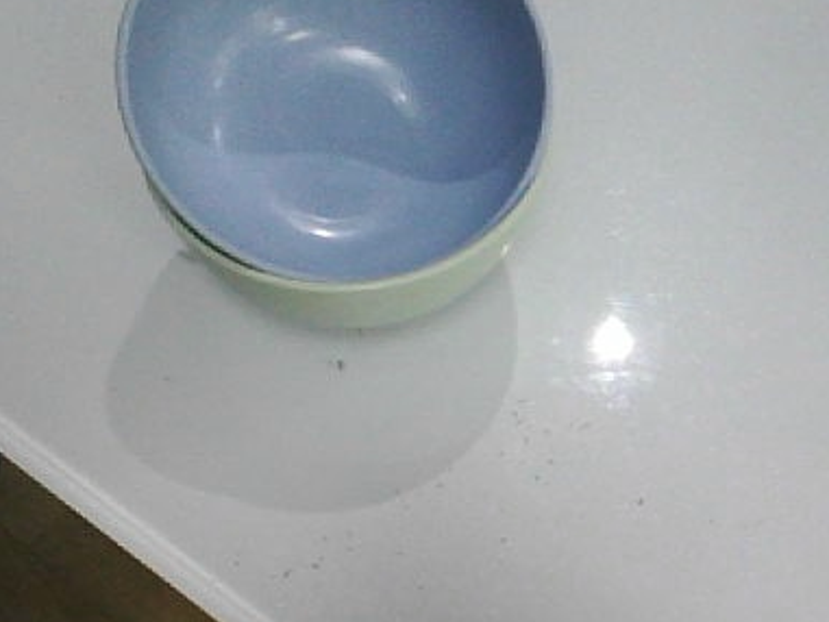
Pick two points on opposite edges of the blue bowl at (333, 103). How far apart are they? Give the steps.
Physical size ≈ 13.1 cm
Edge pixels: (122, 114), (545, 114)
Size in the image = 545 − 122 = 423 px
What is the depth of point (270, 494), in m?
0.355
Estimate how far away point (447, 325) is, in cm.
38.5
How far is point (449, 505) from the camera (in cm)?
35.3
